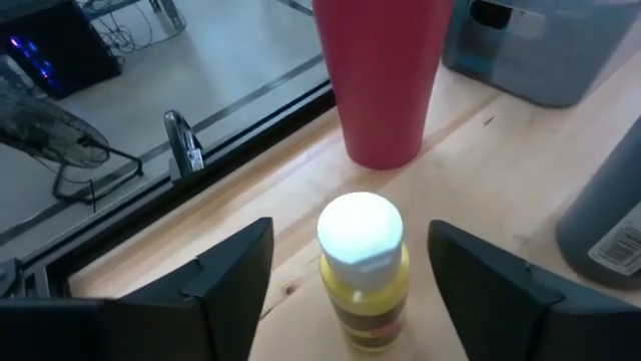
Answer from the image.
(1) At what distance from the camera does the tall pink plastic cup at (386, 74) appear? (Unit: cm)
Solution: About 17.6 cm.
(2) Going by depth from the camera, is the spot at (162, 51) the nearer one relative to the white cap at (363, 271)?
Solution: No.
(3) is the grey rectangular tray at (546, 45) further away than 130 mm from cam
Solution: Yes.
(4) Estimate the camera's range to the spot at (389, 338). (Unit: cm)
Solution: About 14.8 cm.
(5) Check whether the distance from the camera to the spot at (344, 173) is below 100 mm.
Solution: No.
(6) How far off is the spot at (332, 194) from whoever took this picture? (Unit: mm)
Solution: About 237 mm.
